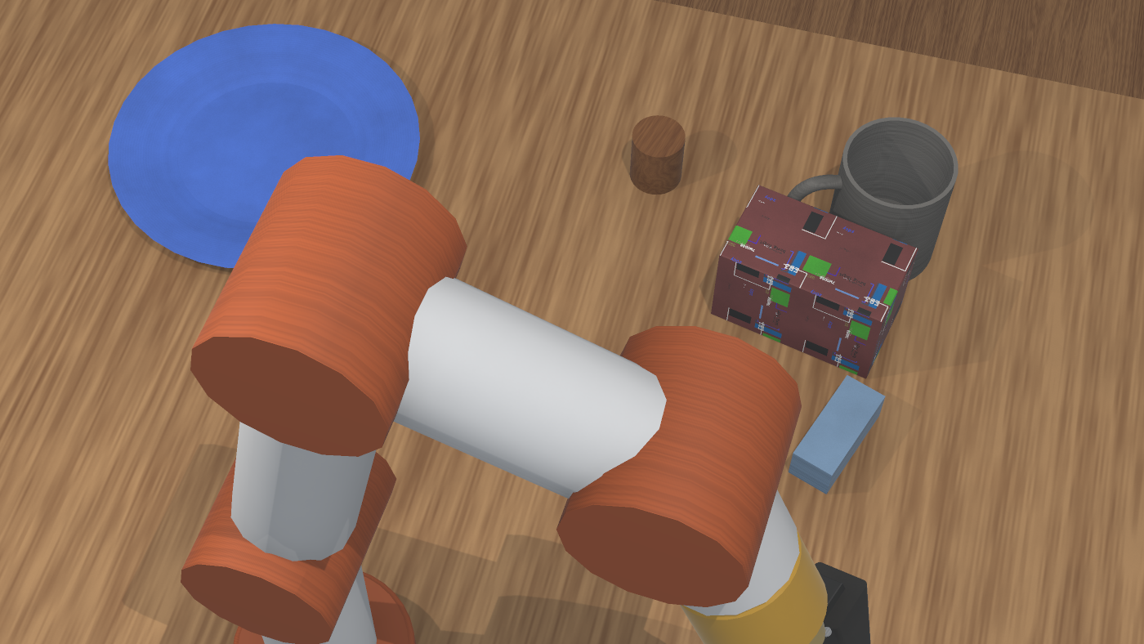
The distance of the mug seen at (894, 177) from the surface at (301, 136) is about 0.4 m.
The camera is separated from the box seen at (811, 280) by 1.2 m.
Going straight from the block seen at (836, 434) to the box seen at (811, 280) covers 0.1 m.
